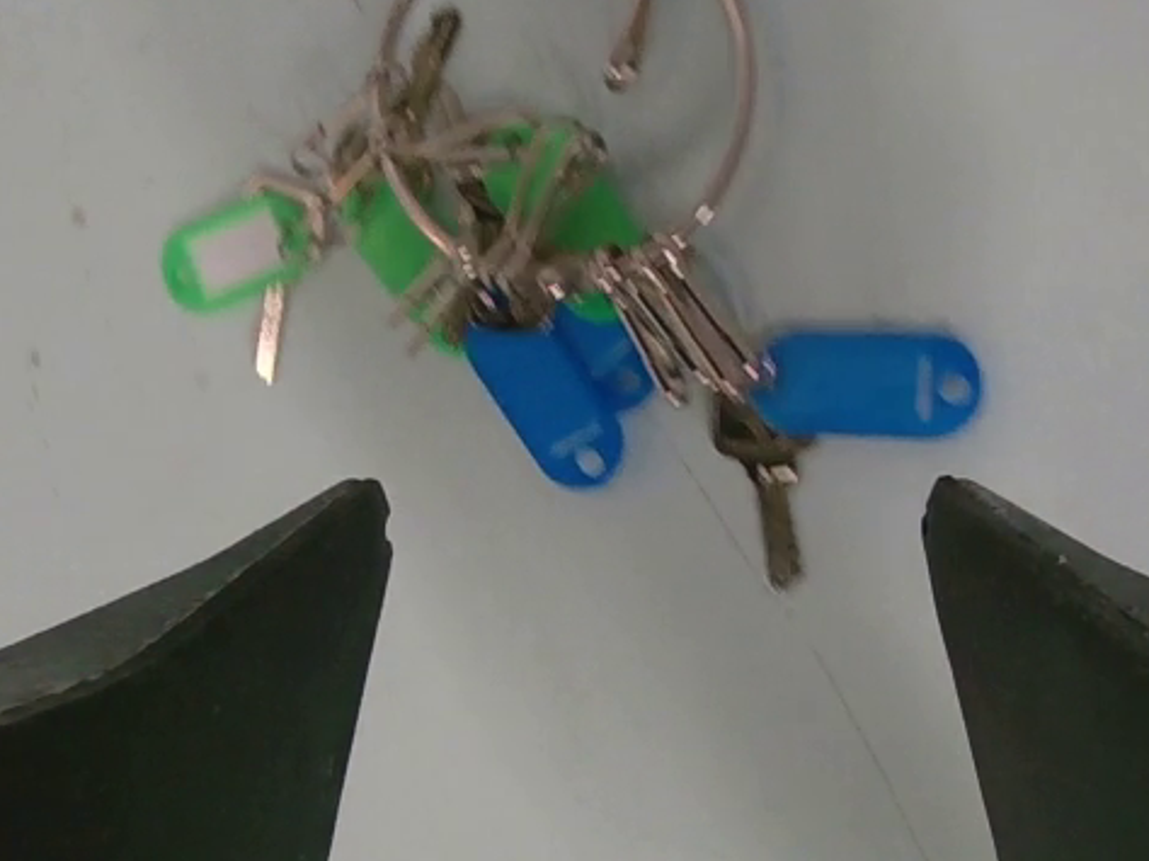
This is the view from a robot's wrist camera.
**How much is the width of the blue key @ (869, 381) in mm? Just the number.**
22

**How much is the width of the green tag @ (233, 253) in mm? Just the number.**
23

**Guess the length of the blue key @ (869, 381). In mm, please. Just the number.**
43

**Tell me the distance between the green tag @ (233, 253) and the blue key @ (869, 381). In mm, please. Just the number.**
165

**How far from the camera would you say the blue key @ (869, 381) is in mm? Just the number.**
219

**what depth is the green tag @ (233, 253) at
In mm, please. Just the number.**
268

